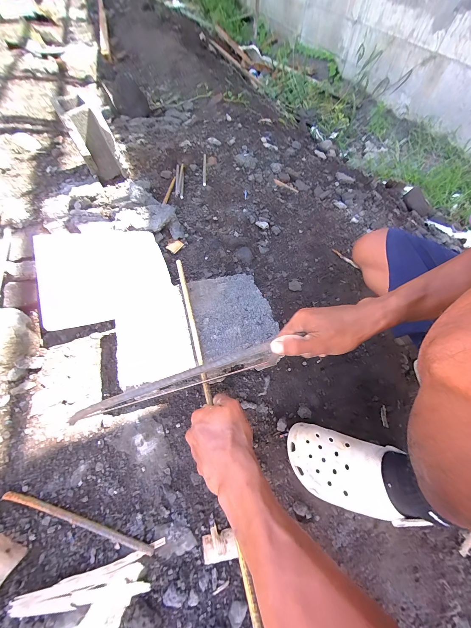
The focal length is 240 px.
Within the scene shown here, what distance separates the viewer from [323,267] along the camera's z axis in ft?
2.498

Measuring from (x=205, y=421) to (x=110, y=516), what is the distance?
9.76 inches

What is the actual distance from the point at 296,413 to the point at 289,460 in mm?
88

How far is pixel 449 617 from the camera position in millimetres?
359

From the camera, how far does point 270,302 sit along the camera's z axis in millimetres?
646

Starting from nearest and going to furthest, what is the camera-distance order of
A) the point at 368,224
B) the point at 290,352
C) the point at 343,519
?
the point at 290,352 → the point at 343,519 → the point at 368,224

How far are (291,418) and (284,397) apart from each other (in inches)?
1.67

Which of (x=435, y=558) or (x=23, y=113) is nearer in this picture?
(x=435, y=558)

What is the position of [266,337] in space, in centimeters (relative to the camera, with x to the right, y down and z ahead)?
(5.6, 4.1, 42.7)

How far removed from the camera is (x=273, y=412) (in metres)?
0.485

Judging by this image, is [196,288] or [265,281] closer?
[196,288]

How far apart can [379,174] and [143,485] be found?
2.171m

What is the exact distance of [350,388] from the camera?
55.5cm

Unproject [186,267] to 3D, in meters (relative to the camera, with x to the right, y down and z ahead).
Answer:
(-0.132, -0.125, 0.642)

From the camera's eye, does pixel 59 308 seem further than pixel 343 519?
Yes

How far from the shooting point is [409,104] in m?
1.878

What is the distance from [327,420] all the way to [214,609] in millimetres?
332

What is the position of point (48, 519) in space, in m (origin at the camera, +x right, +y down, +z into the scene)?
(-0.290, 0.318, 0.370)

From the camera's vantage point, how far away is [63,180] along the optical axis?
32.30 inches

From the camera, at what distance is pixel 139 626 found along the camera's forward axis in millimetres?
319

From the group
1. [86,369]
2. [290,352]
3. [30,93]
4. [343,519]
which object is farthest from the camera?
[30,93]

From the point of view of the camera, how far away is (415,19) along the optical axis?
5.485 feet

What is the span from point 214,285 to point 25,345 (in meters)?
0.398
